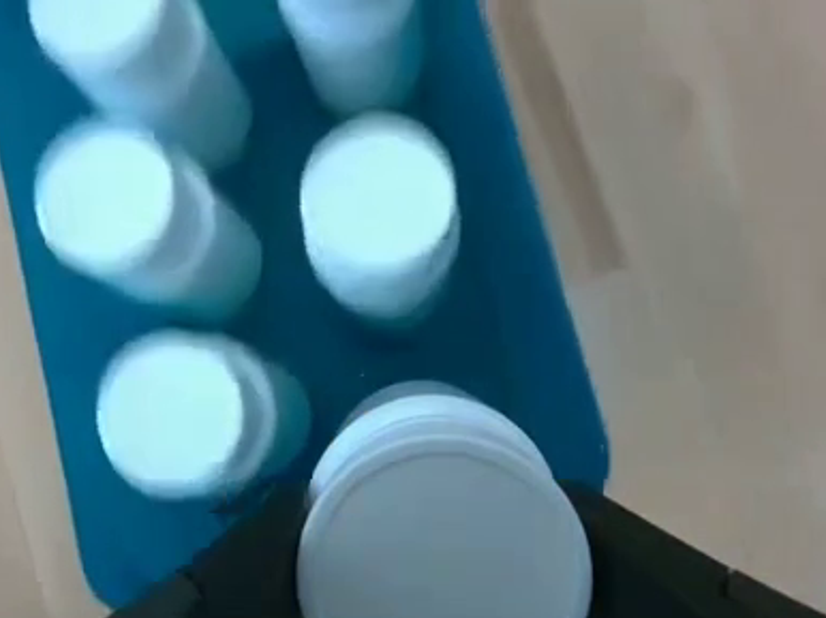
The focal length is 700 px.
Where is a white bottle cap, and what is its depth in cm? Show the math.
Position in the image: (379, 199)
Opposite edges: (302, 224), (457, 202)
Size in pixels = √((457 - 302)² + (224 - 202)²) = 157 px
True size ≈ 3.5 cm
Distance from the camera = focal length × true size / size in pixels = 700 × 3.5 / 157 = 15.6 cm
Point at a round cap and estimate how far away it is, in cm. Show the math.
Position in the image: (441, 557)
Opposite edges: (298, 578), (589, 578)
Size in pixels = 589 - 298 = 291 px
True size ≈ 3.5 cm
Distance from the camera = focal length × true size / size in pixels = 700 × 3.5 / 291 = 8.4 cm
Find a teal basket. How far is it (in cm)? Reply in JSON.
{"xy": [495, 345], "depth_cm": 22.3}
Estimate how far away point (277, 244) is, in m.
0.23
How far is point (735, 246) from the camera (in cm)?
21.7
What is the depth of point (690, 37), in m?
0.22
